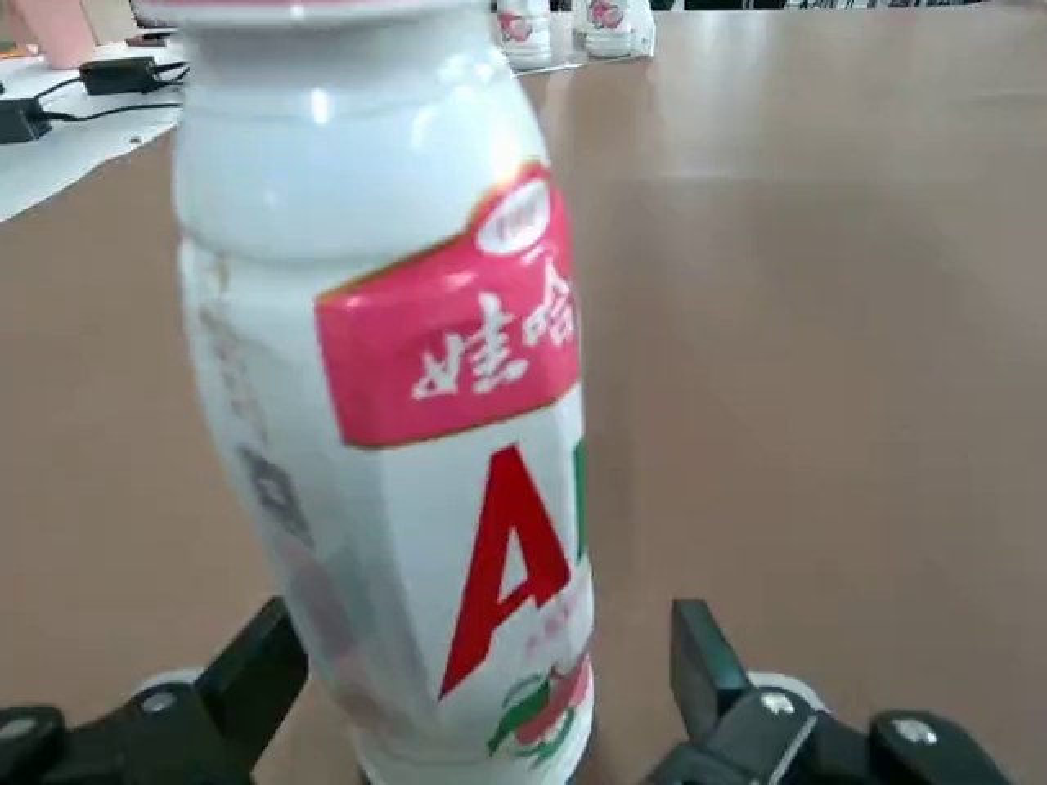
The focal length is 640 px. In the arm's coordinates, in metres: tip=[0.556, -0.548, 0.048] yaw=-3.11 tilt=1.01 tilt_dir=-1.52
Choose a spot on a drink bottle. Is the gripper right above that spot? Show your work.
Drink bottle: at (393, 409)
Going straight down, the gripper lands at: (507, 702)
Offset right in the image: about -0.002 m
Offset up in the image: about -0.033 m (measured parallel to the ground, though from here the point appears above the landing spot)
Image right, in the arm's axes = (cos(yaw), sin(yaw)) = (cos(-3.11), sin(-3.11)) = (-1.000, -0.032)
Image up, in the arm's axes = (-sin(yaw), cos(yaw)) = (0.032, -1.000)
Move = offset right * image right + offset up * image up = -0.002 * (-1.000, -0.032) + (-0.033) * (0.032, -1.000) = (0.001, 0.033) m
Target = tip + move = (0.556, -0.548) + (0.001, 0.033) = (0.557, -0.515) m
Distance to move = sqrt(0.001^2 + 0.033^2) = 0.033 m
Lined up (within 0.02 m)? 0.033 >= 0.02, so no
